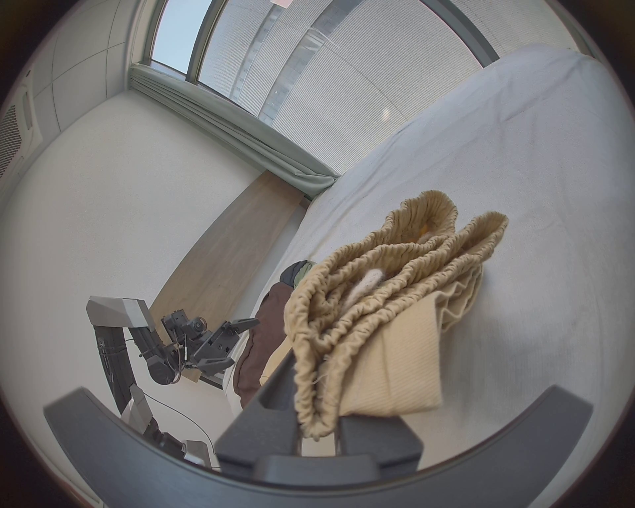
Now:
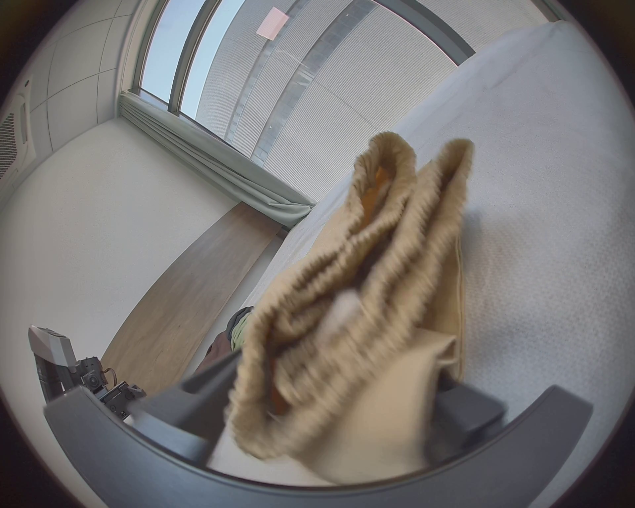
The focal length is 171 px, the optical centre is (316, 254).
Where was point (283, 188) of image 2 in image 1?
[309, 159]
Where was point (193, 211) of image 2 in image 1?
[220, 179]
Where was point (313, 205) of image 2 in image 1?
[336, 177]
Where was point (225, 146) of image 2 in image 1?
[250, 115]
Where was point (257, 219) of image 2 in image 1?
[282, 188]
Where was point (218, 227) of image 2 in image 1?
[247, 195]
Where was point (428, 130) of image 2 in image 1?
[453, 140]
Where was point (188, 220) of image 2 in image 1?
[217, 188]
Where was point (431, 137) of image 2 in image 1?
[456, 149]
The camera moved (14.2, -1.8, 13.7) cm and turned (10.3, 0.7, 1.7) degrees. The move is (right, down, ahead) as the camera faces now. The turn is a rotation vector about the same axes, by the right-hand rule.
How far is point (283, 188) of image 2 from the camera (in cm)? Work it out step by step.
In image 1: (309, 159)
Lens distortion: too large to triangulate
Depth by eye ≈ 111.6 cm
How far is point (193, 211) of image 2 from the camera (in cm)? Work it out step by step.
In image 1: (220, 179)
Lens distortion: too large to triangulate
Depth by eye ≈ 104.1 cm
